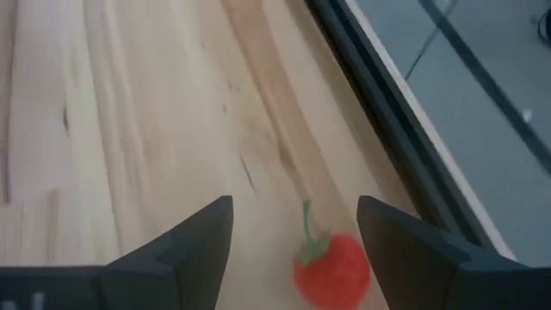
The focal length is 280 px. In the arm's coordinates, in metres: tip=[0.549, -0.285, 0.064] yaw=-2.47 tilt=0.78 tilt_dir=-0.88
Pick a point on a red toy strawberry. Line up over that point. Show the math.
Red toy strawberry: pixel (333, 269)
Spot straight below the gripper: (291, 230)
Gap right in the picture ≈ 0.018 m
Gap up in the picture ≈ -0.023 m
Picture right, in the arm's axes = (cos(yaw), sin(yaw)) = (cos(-2.47), sin(-2.47)) = (-0.783, -0.622)
Picture up, in the arm's axes = (-sin(yaw), cos(yaw)) = (0.622, -0.783)
Move = gap right × picture right + gap up × picture up = 0.018 × (-0.783, -0.622) + (-0.023) × (0.622, -0.783) = (-0.028, 0.007) m
Goal = tip + move = (0.549, -0.285) + (-0.028, 0.007) = (0.521, -0.278) m
Length of the move = √((-0.028)² + 0.007²) = 0.029 m
Lined up to begin with (within 0.02 m)? 0.029 ≥ 0.02, so no
